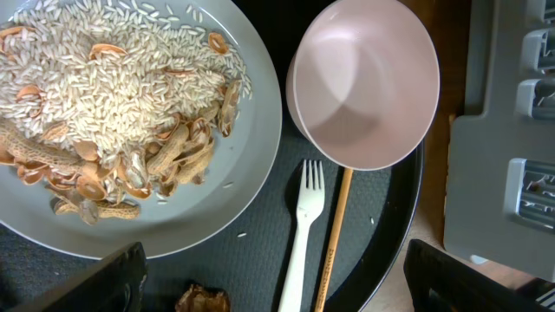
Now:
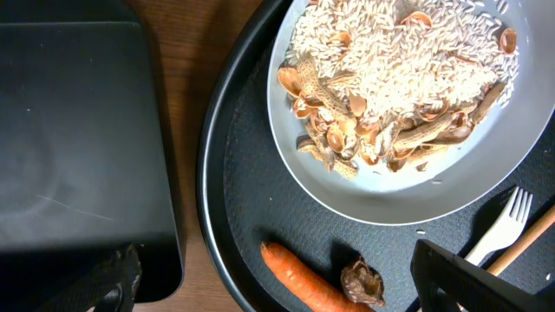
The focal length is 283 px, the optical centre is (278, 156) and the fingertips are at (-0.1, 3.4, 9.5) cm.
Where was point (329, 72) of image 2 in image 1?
[36, 128]
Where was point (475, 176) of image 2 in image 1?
[255, 167]
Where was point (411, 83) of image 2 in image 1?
[132, 111]
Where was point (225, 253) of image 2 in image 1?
out of view
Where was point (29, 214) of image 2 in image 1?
out of view
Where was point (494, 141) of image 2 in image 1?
[258, 130]
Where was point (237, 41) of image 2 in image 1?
out of view
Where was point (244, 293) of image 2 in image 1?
out of view
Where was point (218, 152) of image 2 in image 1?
out of view
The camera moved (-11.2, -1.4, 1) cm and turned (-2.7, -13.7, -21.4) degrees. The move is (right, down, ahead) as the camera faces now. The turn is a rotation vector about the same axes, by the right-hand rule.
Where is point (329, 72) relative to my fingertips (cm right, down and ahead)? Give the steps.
Match in image 1: (36, 128)
Lens distortion: small
Without the rotation = (36, 128) rotated by (2.7, 13.7, 21.4) degrees = (156, 56)
Shift in x = 156 - 329 = -173 px
Pixels from centre = 156 - 278 = -122 px
Depth = (focal length * move right - pixels from centre * move ahead) / shift = (283 * (-11.2) - (-122) * 1) / (-173) = (-3169.6 - (-122)) / (-173) = -3047.6 / (-173) = 17.6 cm
Right of the camera = (x - centre x) * depth / focal length = (329 - 278) * 17.6 / 283 = 3.2 cm
Down from the camera = (y - centre y) * depth / focal length = (72 - 156) * 17.6 / 283 = -5.2 cm
Offset = (right, down, depth) - fingertips = (3.2, -5.2, 17.6) - (-0.1, 3.4, 9.5) = (3.3, -8.6, 8.1) cm
Between the fingers? no
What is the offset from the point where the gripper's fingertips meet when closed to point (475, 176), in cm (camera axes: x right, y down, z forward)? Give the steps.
Match in image 1: (255, 167)
Lens distortion: small
Without the rotation = (255, 167) rotated by (2.7, 13.7, 21.4) degrees = (322, 157)
Shift in x = 322 - 475 = -153 px
Pixels from centre = 322 - 278 = 44 px
Depth = (focal length * move right - pixels from centre * move ahead) / shift = (283 * (-11.2) - 44 * 1) / (-153) = (-3169.6 - 44) / (-153) = -3213.6 / (-153) = 21.0 cm
Right of the camera ~ 14.9 cm
Down from the camera ~ 1.5 cm
Offset = (right, down, depth) - fingertips = (14.9, 1.5, 21.0) - (-0.1, 3.4, 9.5) = (15.0, -1.9, 11.5) cm
Between the fingers? no
